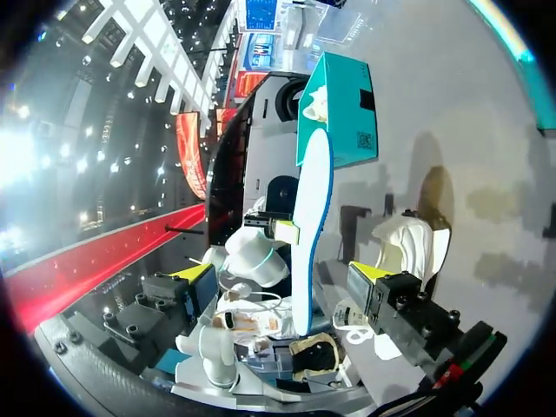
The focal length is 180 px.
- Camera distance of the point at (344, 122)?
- From the lens, the point at (344, 122) is about 39.0 cm away.
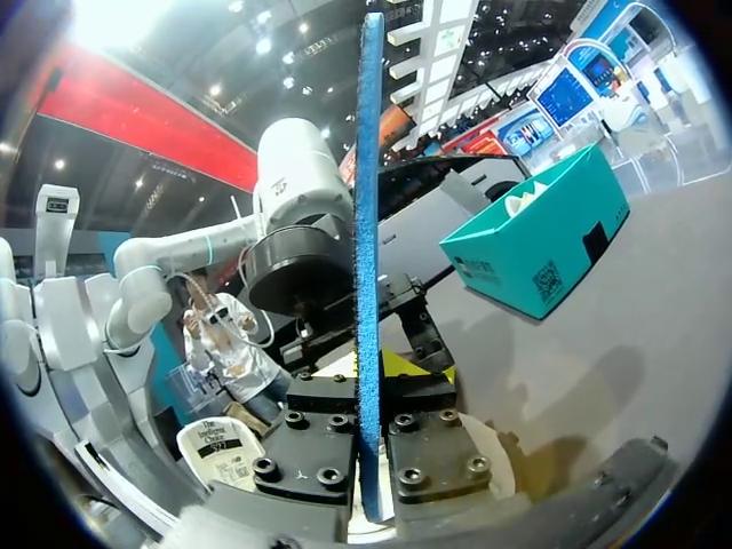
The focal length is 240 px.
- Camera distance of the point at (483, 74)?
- From the lens, the point at (483, 74) is about 548.6 cm away.
